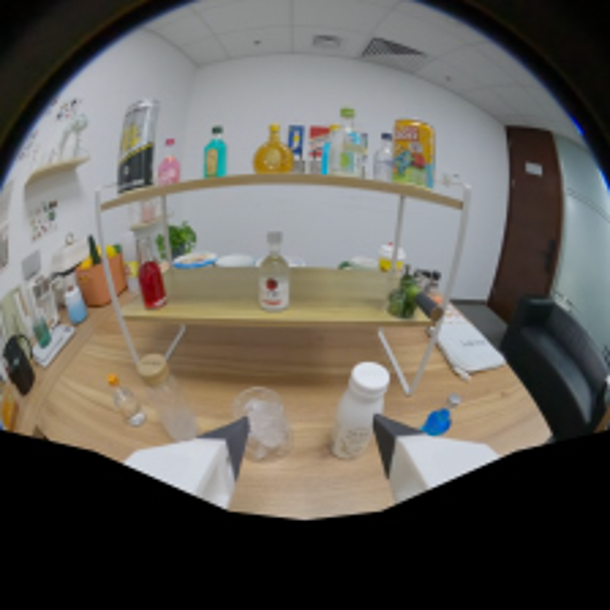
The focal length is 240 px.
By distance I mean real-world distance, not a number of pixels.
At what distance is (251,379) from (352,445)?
22.2 cm

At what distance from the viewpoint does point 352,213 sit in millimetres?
1965

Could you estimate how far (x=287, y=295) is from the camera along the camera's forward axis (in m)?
0.304

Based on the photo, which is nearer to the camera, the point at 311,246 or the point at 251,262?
the point at 251,262

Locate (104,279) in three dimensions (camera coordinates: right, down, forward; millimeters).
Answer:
(-668, -92, 574)

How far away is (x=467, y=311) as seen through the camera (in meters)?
2.293

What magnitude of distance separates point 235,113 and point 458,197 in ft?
7.487

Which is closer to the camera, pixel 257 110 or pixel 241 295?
pixel 241 295

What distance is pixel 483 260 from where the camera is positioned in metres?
2.194

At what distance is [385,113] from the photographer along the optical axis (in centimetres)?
149.1

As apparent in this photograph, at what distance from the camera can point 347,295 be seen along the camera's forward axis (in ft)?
1.186

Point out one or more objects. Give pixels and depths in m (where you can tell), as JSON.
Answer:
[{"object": "small blue cap", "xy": [439, 420], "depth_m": 0.261}, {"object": "clear cup", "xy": [270, 431]}, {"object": "white bottle", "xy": [360, 409], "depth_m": 0.223}, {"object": "empty clear glass", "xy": [260, 415]}, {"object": "red-labelled bottle", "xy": [273, 273], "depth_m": 0.281}, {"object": "wooden table", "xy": [314, 366], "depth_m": 0.448}]

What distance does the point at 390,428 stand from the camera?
10.1cm

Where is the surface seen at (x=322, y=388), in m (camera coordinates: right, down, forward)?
(0.031, 0.143, 0.399)

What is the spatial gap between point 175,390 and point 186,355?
22.8cm

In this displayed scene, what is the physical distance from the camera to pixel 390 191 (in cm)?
22.2

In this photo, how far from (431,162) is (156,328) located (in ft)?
2.156

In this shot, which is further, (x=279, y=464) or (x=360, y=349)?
(x=360, y=349)
